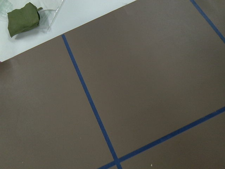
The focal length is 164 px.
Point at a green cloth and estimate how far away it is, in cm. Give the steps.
Pixel: (23, 19)
Endpoints: (8, 26), (38, 12)
Apparent size = √((38 − 8)² + (26 − 12)²) = 33 px
Physical size ≈ 12.4 cm
Depth = focal length × physical size ÷ apparent size = 164 × 12.4 ÷ 33 = 61.6 cm
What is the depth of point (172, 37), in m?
0.46
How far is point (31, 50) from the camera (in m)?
0.50
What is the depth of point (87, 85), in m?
0.45
